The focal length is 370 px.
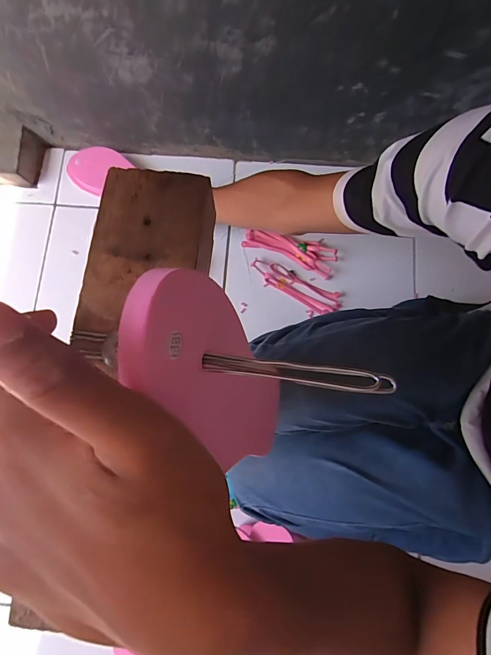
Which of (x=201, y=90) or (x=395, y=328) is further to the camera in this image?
(x=201, y=90)

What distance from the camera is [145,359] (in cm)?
12.6

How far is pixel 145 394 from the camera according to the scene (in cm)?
12.4

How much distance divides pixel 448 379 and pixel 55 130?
878 millimetres

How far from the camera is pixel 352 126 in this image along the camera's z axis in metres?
0.690

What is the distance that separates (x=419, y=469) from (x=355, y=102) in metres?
0.597

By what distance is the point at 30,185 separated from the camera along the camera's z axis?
81.7 centimetres

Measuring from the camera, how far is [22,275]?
0.818m

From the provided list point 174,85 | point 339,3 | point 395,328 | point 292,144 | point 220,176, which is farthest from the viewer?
point 220,176

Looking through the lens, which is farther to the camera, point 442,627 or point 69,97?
point 69,97

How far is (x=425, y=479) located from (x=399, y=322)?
193 mm

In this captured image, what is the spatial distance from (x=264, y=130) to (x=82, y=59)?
333mm

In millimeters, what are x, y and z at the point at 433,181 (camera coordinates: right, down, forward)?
(131, -102, 254)

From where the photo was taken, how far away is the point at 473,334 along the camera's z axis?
0.437 metres

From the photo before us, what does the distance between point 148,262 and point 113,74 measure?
63.0cm

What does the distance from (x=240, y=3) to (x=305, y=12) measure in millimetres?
90

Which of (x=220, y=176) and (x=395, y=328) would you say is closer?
(x=395, y=328)

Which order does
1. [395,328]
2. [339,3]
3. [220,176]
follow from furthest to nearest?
[220,176]
[339,3]
[395,328]

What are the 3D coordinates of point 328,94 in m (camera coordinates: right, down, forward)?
(0.142, -0.397, 0.625)

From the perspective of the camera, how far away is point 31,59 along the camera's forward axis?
620 mm

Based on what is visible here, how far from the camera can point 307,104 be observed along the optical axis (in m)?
0.648

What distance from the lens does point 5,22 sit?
565mm

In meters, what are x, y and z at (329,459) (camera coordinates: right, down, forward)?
(0.114, 0.179, 0.497)
